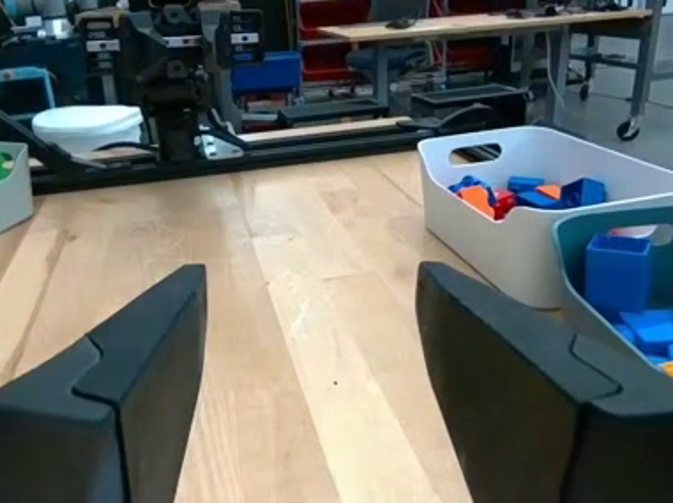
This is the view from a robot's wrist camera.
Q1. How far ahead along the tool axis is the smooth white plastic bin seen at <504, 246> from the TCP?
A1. 28 cm

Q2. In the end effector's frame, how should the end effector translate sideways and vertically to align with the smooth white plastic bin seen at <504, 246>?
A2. 17 cm to the right and 13 cm down

